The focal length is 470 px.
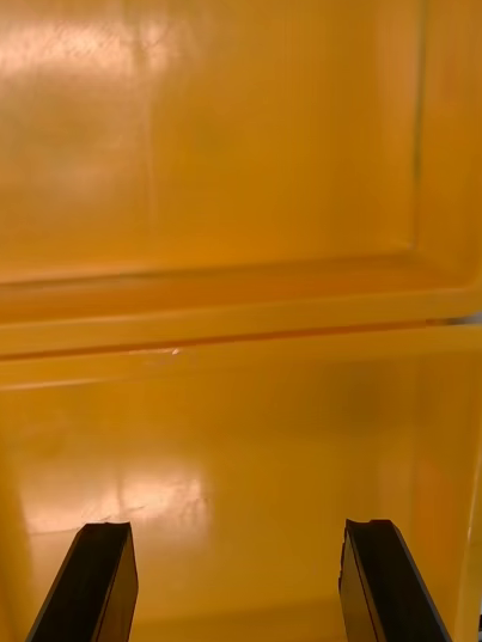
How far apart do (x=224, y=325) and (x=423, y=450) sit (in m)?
0.184

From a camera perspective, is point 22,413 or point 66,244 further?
point 22,413

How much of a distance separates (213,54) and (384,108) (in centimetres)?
9.7

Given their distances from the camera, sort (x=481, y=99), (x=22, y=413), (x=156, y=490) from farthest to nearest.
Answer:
(x=156, y=490) → (x=22, y=413) → (x=481, y=99)

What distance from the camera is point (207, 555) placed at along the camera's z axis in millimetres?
340

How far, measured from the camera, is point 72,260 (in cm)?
26.7

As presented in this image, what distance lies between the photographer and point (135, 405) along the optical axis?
299mm

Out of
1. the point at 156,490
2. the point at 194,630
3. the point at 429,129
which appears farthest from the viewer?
the point at 194,630

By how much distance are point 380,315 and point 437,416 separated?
11.2 cm

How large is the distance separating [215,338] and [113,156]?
0.117m

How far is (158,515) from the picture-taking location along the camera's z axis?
326 millimetres

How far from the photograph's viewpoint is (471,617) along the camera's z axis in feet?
0.970

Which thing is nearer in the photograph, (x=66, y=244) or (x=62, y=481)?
(x=66, y=244)

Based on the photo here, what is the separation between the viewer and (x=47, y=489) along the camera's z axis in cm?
31.2

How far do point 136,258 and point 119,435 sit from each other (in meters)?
0.116

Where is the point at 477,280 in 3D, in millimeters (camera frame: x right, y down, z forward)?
(113, -19, 222)

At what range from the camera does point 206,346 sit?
223 mm

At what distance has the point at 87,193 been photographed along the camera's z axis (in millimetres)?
257

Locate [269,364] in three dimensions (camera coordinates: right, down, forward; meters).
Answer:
(0.014, 0.021, 0.228)

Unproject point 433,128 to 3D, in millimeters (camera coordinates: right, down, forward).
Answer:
(106, -106, 254)

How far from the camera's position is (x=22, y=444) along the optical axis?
11.82 inches

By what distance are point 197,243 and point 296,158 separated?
73 millimetres

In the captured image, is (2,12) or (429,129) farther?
(429,129)
